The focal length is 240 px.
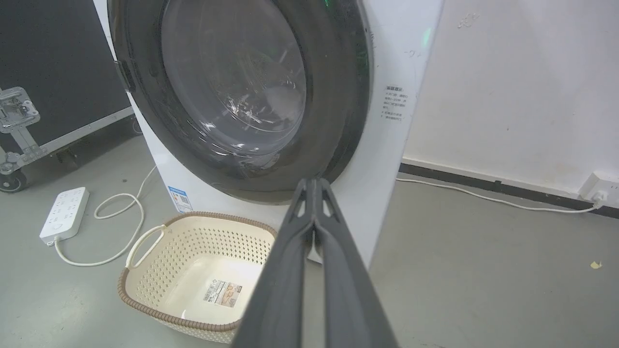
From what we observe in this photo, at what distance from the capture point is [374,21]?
11.10 inches

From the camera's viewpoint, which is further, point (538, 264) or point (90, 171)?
point (90, 171)

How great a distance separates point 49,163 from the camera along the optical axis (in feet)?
3.401

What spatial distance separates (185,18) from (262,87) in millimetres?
174

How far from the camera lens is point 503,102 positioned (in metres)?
0.709

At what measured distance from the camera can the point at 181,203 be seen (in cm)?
71.2

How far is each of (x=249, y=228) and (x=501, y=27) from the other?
85.7 centimetres

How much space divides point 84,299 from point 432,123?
113.9cm

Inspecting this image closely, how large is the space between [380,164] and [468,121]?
59.5 cm

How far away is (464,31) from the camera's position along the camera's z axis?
2.139 ft

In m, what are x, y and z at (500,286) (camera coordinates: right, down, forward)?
(0.498, 0.293, 0.590)

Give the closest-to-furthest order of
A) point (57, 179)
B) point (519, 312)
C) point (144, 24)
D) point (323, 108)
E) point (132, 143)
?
point (323, 108) < point (144, 24) < point (519, 312) < point (57, 179) < point (132, 143)

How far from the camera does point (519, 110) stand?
704 mm

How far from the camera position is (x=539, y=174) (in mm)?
779

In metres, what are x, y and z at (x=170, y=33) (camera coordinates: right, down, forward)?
(-0.250, -0.255, 0.419)

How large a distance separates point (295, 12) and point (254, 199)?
341 mm

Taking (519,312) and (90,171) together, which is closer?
(519,312)

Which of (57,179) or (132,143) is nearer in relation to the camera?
(57,179)

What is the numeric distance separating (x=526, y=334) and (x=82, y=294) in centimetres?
106.7

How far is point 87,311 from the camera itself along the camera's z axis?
535 millimetres

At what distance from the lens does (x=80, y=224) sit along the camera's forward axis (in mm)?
753

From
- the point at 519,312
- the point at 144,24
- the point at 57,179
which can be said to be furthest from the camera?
the point at 57,179

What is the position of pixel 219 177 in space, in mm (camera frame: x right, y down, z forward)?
(-190, 9, 506)
